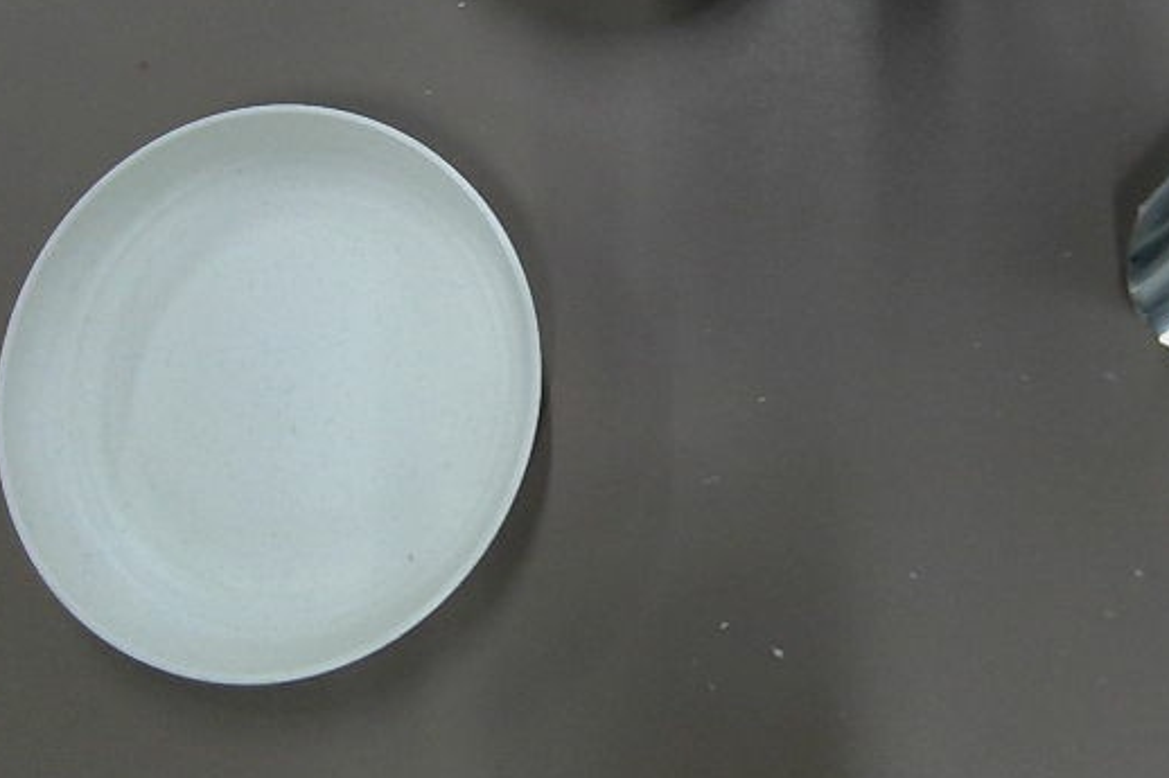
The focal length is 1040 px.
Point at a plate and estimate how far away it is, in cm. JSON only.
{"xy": [267, 395], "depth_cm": 38.4}
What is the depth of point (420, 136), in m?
0.40
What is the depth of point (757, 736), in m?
0.34
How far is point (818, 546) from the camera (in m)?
0.35
